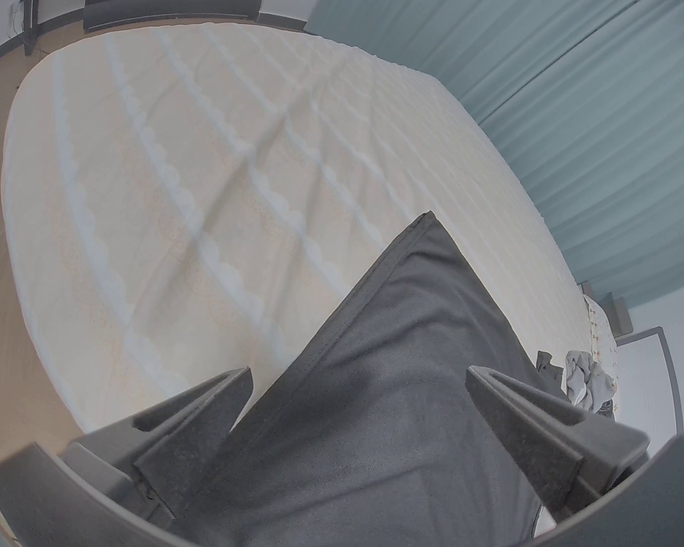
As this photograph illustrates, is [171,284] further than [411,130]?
No

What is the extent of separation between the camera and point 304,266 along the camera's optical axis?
0.20 metres

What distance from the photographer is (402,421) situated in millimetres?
185

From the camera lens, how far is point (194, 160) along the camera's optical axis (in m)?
0.18

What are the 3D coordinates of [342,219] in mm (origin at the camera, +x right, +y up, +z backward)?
(0, 56, -239)

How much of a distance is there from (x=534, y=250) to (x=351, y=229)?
27.35 inches

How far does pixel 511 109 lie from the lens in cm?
92.5

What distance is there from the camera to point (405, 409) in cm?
19.1

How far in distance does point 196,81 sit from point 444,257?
38.7cm

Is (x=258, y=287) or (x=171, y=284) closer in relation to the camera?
(x=171, y=284)

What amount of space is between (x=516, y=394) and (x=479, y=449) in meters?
0.26

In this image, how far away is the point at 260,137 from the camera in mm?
220

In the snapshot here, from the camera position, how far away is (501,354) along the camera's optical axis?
0.955 ft

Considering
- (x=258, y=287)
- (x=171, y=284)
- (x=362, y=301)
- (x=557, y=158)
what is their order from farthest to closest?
(x=557, y=158)
(x=362, y=301)
(x=258, y=287)
(x=171, y=284)

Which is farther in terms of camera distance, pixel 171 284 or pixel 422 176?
pixel 422 176

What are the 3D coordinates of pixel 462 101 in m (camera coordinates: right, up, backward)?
(0.705, 1.024, -1.070)

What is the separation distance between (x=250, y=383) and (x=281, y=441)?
75 mm

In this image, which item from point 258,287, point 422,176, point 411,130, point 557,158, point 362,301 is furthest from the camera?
point 557,158

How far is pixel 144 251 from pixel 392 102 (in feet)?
1.73

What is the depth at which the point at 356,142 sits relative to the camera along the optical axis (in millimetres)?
300

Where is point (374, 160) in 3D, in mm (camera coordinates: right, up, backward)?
(45, 160, -306)

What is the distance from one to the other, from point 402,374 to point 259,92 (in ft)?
1.22

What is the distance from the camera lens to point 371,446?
0.542 ft
